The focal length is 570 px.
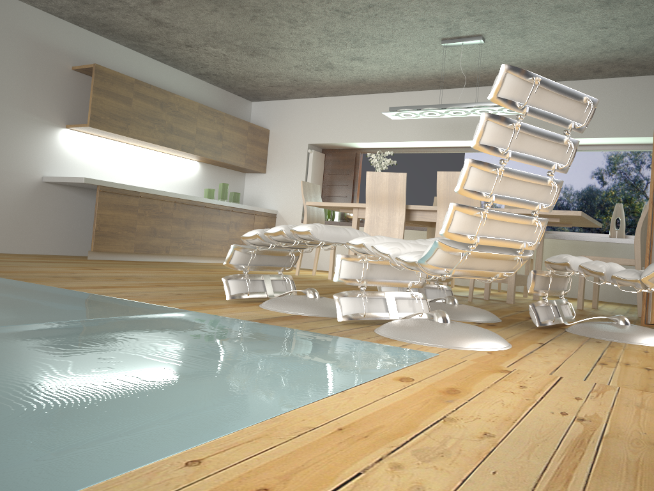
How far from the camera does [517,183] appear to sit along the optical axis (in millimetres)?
2044

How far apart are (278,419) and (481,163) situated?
121cm

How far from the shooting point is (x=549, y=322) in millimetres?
2910

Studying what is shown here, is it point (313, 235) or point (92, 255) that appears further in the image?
point (92, 255)

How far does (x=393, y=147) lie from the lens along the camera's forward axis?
7.86 meters

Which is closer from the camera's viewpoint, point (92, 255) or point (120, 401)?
point (120, 401)

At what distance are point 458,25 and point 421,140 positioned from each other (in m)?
2.23

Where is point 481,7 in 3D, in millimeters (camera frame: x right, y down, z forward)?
(1305, -1862, 4771)

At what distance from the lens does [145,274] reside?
4.34 meters

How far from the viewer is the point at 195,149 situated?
23.4ft

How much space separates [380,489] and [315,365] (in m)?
0.78

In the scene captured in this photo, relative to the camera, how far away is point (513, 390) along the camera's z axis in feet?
4.80

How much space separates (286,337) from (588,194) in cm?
574

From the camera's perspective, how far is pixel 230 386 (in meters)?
1.26

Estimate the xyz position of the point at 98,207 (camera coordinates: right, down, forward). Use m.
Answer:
(-2.28, -0.21, 5.66)

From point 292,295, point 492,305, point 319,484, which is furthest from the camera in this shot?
point 492,305

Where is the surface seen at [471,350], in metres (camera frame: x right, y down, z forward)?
(0.52, 0.44, 2.05)

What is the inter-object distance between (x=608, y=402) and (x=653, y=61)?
17.6ft

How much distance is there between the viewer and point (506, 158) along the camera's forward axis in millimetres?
1957

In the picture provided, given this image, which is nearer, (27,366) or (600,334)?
(27,366)

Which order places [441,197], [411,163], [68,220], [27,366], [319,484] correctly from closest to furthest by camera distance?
1. [319,484]
2. [27,366]
3. [441,197]
4. [68,220]
5. [411,163]

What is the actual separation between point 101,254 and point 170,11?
98.9 inches

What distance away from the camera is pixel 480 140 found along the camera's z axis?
1903 mm
